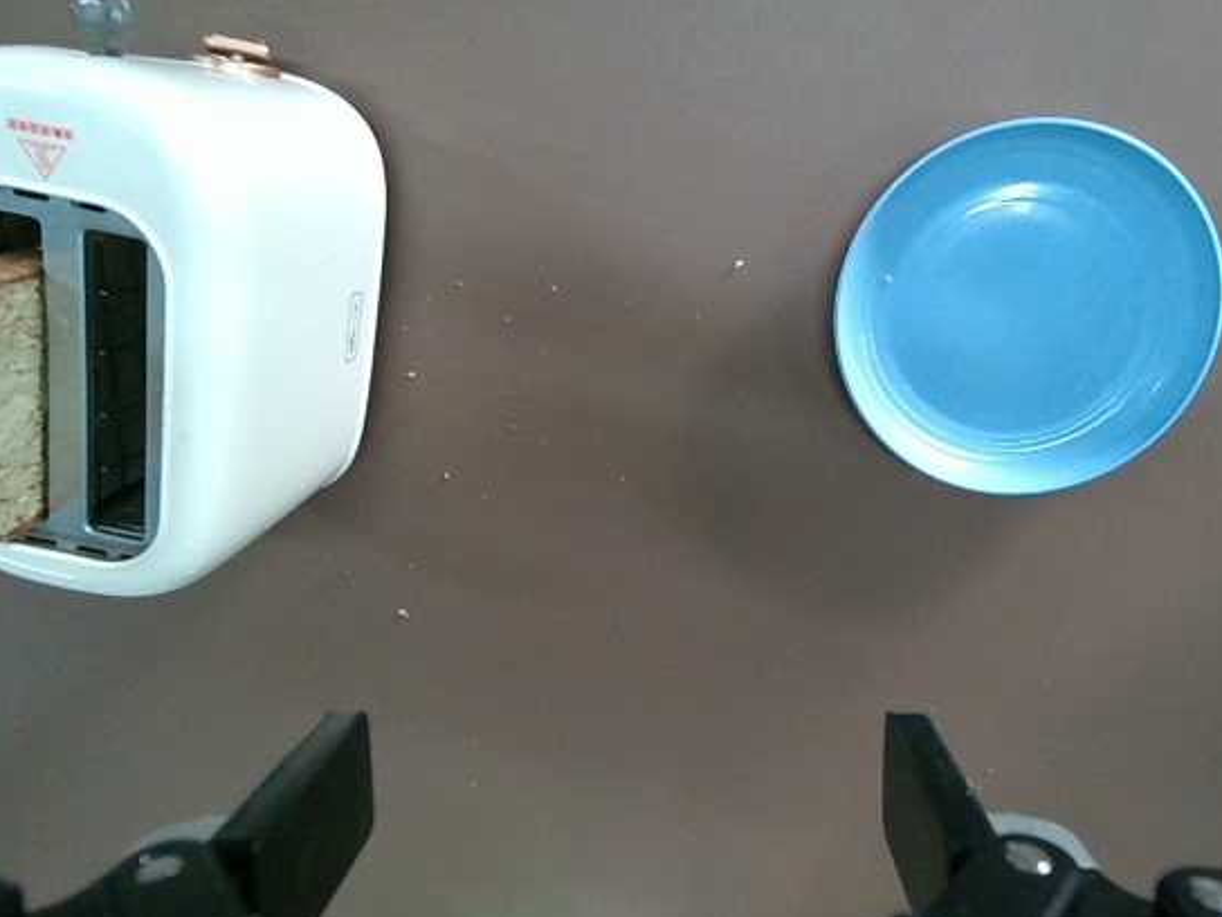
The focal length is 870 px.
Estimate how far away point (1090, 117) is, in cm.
44.3
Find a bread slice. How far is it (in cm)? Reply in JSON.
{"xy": [1, 401], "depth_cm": 32.9}
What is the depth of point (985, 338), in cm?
47.3
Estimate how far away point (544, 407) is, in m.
0.506
